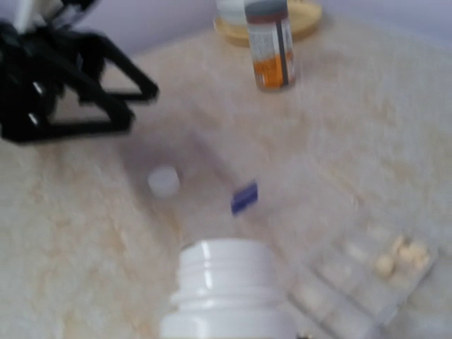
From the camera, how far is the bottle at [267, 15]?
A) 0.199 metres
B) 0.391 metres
B

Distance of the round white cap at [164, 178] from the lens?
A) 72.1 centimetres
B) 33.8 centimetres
B

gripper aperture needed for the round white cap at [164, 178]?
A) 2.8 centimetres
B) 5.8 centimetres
A

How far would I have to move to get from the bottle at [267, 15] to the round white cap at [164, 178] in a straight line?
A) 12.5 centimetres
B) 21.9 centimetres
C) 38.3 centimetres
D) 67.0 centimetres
B

